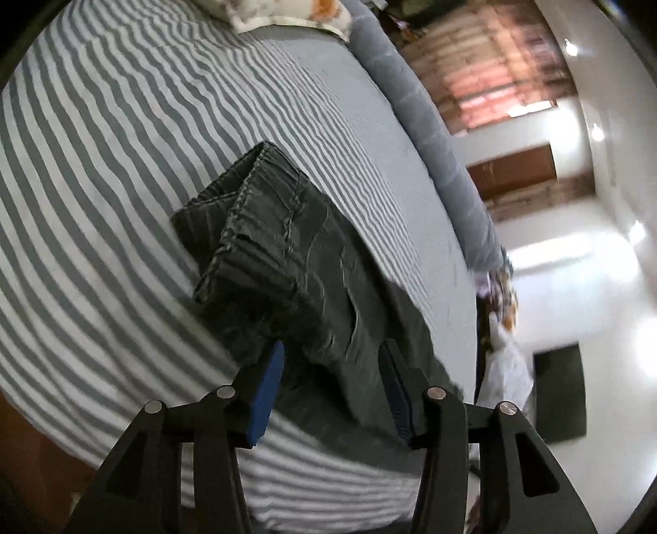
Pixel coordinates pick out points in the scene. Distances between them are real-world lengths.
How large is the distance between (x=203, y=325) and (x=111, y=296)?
6.5cm

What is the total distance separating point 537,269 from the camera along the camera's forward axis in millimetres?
2450

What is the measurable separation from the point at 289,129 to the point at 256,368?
273mm

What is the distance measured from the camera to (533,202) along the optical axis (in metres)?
2.849

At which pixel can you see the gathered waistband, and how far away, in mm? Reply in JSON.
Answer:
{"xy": [242, 217], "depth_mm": 134}

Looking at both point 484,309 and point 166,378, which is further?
point 484,309

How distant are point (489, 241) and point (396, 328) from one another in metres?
1.089

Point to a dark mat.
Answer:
(560, 392)

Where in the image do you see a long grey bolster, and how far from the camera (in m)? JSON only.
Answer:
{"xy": [415, 110], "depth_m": 0.741}

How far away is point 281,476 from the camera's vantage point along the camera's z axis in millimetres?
160

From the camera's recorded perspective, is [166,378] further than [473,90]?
No

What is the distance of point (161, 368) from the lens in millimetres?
119

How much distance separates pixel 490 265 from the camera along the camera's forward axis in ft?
3.850

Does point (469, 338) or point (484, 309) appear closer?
point (469, 338)

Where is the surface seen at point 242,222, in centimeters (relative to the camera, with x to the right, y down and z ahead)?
(-4.7, -3.0, 13.1)

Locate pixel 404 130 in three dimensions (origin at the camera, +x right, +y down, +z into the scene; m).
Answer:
(0.269, -0.531, 0.775)

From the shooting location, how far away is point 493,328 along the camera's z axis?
1.869m

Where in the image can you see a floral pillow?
(287, 14)

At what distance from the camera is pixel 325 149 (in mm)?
313

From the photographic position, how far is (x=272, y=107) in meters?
0.244

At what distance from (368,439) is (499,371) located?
6.379 feet
